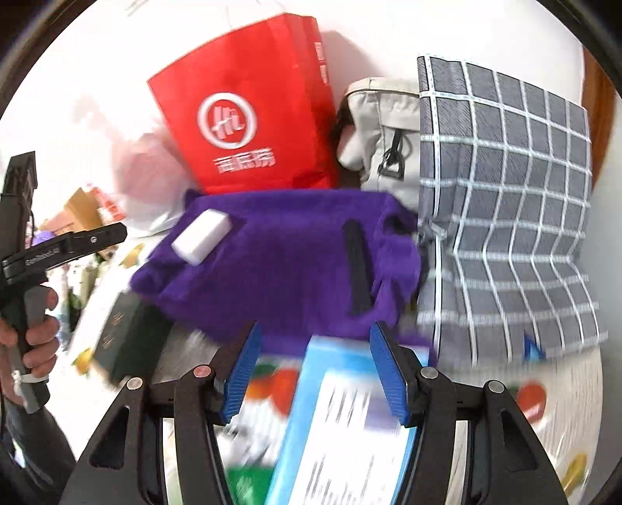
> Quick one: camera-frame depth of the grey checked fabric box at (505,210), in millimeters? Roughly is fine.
194 mm
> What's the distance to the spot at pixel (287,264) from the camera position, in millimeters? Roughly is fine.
289 mm
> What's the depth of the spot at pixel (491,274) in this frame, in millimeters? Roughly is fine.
213 mm
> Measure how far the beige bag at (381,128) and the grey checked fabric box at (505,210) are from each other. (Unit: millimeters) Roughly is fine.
172 mm
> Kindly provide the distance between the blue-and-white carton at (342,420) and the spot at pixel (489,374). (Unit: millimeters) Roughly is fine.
152 mm
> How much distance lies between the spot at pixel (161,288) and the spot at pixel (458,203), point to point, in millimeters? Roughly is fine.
398 mm
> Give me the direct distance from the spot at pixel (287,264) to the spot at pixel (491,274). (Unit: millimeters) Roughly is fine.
242 mm
